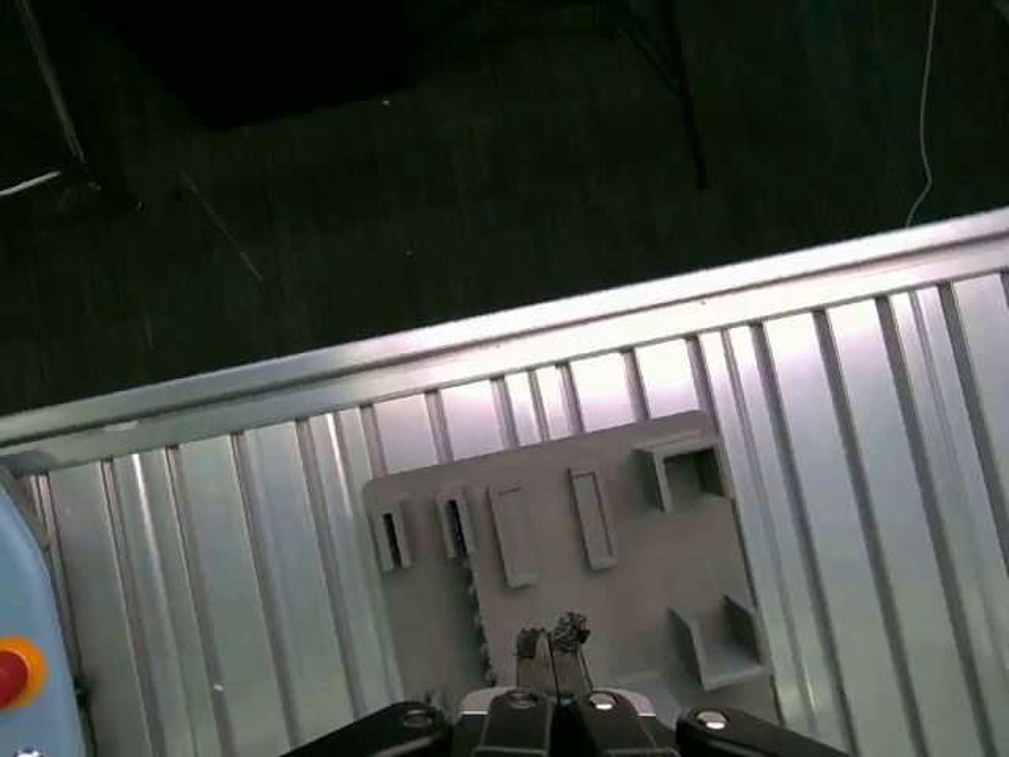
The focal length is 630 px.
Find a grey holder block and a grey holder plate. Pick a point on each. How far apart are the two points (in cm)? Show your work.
Grey holder block: pixel (719, 642), depth ~ 35.3 cm
Grey holder plate: pixel (607, 527), depth ~ 35.1 cm
Offset in the image plane ~ 9.3 cm
Depth offset = 35.3 - 35.1 = 0.2 cm
Straight-line distance = sqrt(offset in the image plane**2 + depth offset**2) = sqrt(9.3**2 + 0.2**2) = 9.3 cm
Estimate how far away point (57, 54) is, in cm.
119.3
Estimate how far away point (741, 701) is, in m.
0.360
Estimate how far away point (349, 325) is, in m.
1.179
